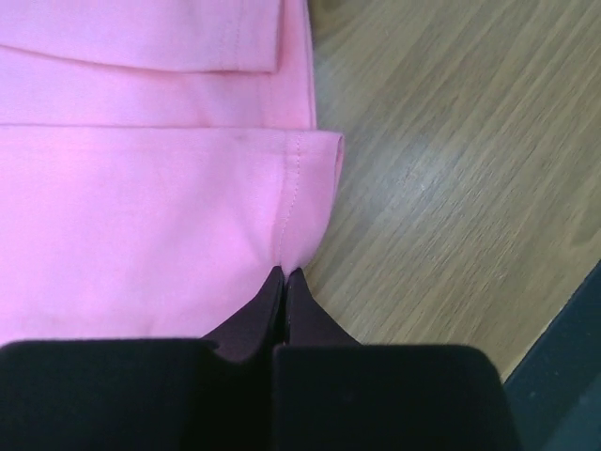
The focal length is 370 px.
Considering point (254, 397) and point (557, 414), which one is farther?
point (557, 414)

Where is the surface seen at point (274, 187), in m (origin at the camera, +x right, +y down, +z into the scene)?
(-0.012, -0.018, 0.156)

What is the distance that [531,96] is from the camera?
0.179m

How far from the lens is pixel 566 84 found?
0.179 meters

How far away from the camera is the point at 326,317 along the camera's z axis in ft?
0.309

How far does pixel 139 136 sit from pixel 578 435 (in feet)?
0.886

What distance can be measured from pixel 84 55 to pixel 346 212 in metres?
0.133

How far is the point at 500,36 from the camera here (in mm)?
175

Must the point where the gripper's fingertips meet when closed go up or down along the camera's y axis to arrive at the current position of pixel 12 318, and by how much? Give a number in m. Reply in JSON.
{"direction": "down", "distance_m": 0.024}

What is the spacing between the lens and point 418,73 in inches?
6.83

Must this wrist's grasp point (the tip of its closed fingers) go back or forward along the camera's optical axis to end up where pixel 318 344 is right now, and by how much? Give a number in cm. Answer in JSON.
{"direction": "back", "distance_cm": 7.3}

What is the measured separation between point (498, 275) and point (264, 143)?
0.134 meters

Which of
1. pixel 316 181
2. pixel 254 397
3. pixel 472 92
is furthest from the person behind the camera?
pixel 472 92

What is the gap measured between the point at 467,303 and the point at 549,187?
7.2 cm

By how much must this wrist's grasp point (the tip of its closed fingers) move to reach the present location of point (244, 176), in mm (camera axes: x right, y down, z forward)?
(-20, -40, 10)

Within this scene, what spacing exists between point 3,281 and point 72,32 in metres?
0.114

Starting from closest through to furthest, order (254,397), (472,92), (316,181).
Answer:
(254,397), (316,181), (472,92)

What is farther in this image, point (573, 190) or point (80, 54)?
point (573, 190)

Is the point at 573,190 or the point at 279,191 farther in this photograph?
the point at 573,190

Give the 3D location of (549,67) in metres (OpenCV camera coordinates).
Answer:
(0.121, -0.080, 0.178)

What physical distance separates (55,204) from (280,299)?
118 mm

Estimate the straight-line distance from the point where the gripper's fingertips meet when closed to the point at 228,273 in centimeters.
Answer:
3.1

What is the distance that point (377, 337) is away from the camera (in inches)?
7.23

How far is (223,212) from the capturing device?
161mm

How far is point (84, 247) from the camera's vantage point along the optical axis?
0.163 meters

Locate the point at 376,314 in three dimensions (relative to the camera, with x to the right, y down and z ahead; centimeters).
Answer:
(3.6, 4.1, 18.2)

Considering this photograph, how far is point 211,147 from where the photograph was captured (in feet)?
0.521
